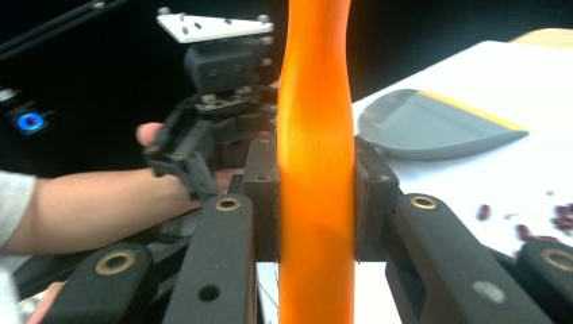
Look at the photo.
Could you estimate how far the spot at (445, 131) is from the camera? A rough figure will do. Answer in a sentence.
Measured from the camera, the spot at (445, 131) is 36 centimetres away.
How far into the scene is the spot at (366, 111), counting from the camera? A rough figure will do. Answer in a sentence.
The spot at (366, 111) is at a depth of 42 centimetres.
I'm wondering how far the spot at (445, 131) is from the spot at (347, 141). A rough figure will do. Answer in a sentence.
A straight line from the spot at (347, 141) to the spot at (445, 131) would be 33 centimetres long.
